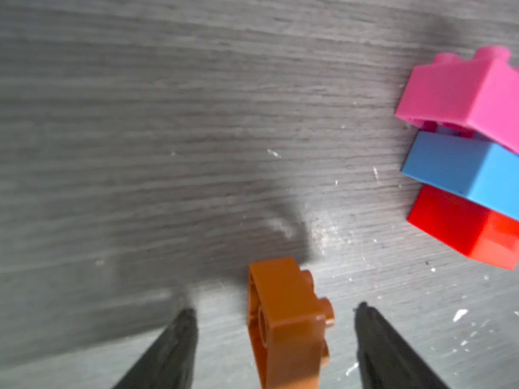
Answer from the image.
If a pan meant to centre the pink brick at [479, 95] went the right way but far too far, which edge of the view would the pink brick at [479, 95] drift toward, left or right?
Left.
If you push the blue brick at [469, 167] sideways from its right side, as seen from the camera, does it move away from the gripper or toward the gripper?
Toward the gripper.
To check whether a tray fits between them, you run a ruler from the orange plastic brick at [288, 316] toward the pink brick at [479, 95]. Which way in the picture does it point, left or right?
Right.
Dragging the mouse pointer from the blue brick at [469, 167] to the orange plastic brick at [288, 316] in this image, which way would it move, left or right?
Left.
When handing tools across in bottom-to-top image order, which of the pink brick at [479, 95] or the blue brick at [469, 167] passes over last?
The pink brick.
